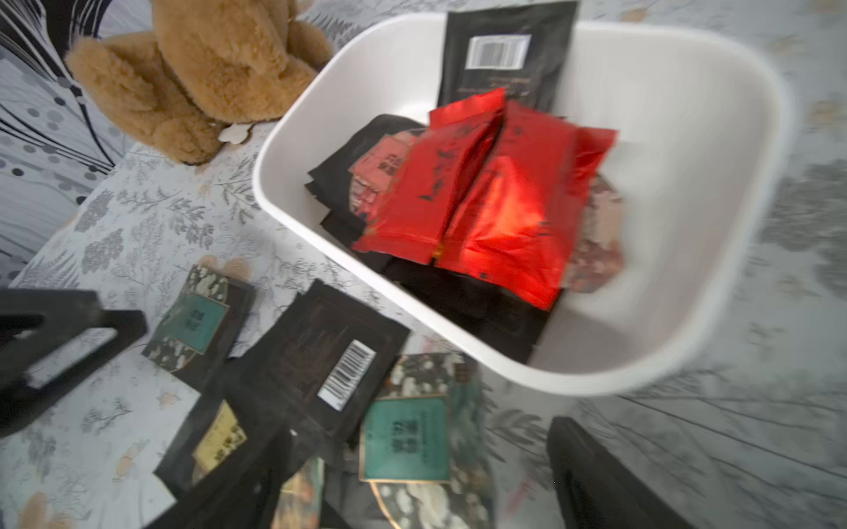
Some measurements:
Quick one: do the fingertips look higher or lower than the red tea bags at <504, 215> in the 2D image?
lower

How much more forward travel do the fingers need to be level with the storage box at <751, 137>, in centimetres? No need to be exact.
6 centimeters

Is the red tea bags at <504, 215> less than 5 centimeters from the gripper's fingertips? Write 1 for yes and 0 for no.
0

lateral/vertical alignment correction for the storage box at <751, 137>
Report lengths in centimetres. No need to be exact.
right 12 centimeters, up 8 centimeters

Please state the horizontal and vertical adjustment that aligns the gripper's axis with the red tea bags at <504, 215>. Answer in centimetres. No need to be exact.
right 4 centimeters, up 5 centimeters

